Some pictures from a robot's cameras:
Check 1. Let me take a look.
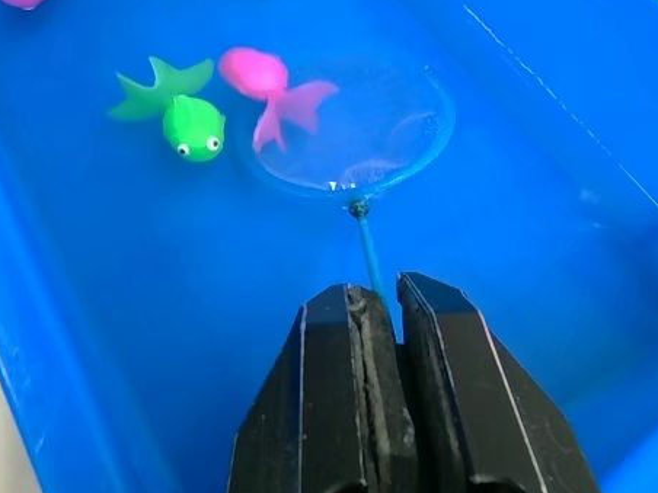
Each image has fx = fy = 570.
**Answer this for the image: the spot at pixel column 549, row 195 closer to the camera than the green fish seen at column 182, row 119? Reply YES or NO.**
NO

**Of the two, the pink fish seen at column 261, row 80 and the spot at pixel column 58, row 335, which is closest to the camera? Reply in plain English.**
Comparing the pink fish seen at column 261, row 80 with the spot at pixel column 58, row 335, the nearer to the camera is the spot at pixel column 58, row 335.

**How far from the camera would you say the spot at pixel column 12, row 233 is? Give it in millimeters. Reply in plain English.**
The camera is separated from the spot at pixel column 12, row 233 by 101 mm.

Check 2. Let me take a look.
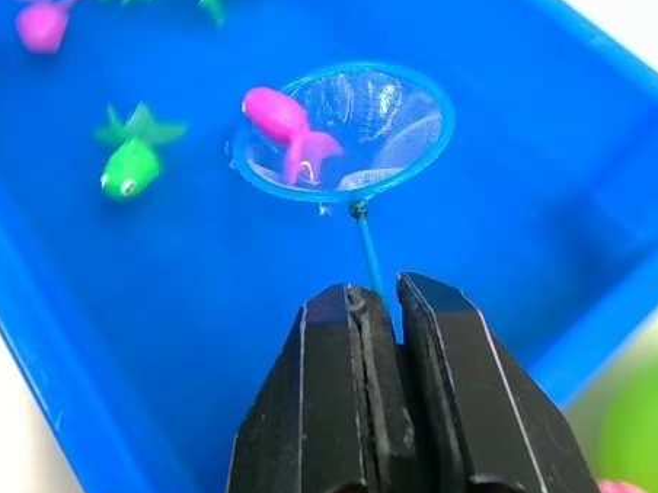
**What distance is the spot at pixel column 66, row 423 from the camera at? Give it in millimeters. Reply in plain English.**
The camera sees the spot at pixel column 66, row 423 at a depth of 108 mm.

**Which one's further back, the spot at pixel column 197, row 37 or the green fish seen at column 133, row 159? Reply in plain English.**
Checking the spot at pixel column 197, row 37 against the green fish seen at column 133, row 159, the farther from the camera turns out to be the spot at pixel column 197, row 37.

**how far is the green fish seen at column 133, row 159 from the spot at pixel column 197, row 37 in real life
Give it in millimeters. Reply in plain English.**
The spot at pixel column 197, row 37 and the green fish seen at column 133, row 159 are 76 mm apart.

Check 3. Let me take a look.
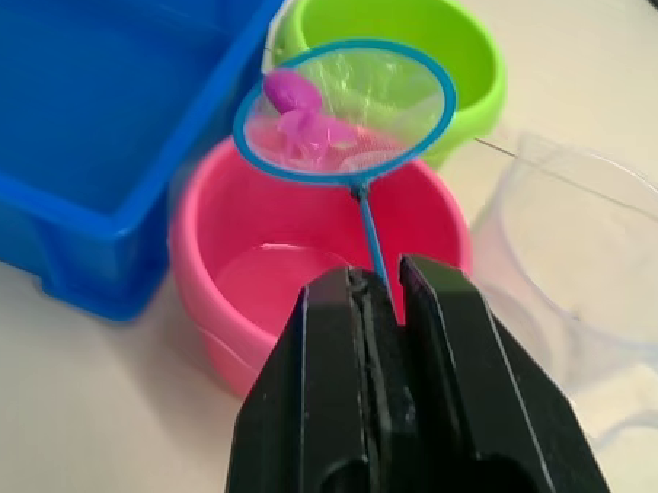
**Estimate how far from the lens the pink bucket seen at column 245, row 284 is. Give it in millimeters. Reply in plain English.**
The camera is separated from the pink bucket seen at column 245, row 284 by 276 mm.

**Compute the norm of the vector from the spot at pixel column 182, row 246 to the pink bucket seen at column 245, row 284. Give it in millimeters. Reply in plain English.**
The spot at pixel column 182, row 246 and the pink bucket seen at column 245, row 284 sit about 73 mm from each other.

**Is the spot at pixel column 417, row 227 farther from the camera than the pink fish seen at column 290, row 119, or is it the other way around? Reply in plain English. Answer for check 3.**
Of the spot at pixel column 417, row 227 and the pink fish seen at column 290, row 119, the more remote from the camera is the spot at pixel column 417, row 227.

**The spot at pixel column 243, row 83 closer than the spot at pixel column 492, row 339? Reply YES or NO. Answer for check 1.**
NO

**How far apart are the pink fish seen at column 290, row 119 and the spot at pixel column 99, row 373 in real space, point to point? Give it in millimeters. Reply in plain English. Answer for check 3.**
The distance of the pink fish seen at column 290, row 119 from the spot at pixel column 99, row 373 is about 146 mm.

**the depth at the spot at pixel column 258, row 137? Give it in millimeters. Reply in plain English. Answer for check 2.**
The depth of the spot at pixel column 258, row 137 is 198 mm.

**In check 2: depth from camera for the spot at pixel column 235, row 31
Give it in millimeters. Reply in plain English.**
The camera depth at the spot at pixel column 235, row 31 is 245 mm.

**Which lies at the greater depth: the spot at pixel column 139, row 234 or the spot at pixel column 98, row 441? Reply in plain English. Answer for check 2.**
Comparing how far the spot at pixel column 139, row 234 and the spot at pixel column 98, row 441 are from the camera, the farther is the spot at pixel column 139, row 234.

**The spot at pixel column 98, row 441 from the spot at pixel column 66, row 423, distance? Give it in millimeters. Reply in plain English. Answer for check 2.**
From the spot at pixel column 98, row 441 to the spot at pixel column 66, row 423 it is 7 mm.

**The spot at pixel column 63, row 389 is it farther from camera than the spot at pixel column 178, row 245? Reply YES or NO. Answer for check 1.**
NO

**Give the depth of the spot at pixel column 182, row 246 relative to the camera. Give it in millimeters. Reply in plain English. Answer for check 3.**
Relative to the camera, the spot at pixel column 182, row 246 sits at a depth of 207 mm.

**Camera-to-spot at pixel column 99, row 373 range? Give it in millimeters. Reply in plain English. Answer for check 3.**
The distance from the camera to the spot at pixel column 99, row 373 is 259 mm.

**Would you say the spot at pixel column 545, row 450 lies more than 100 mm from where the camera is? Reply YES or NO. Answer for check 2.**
NO

